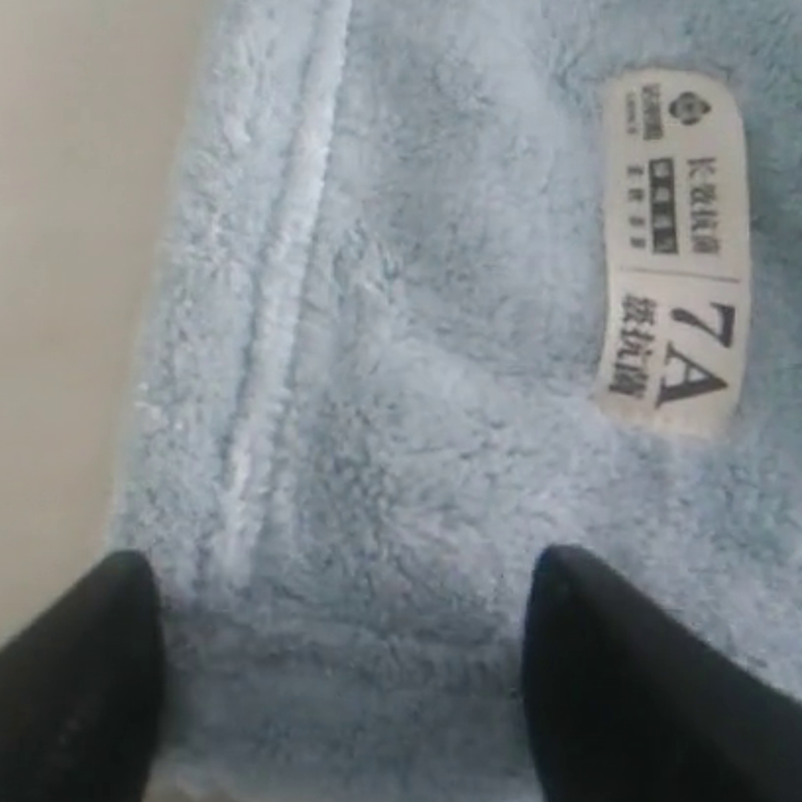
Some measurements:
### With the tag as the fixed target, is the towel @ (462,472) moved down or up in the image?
up

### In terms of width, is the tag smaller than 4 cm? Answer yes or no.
yes

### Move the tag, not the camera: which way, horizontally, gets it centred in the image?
left

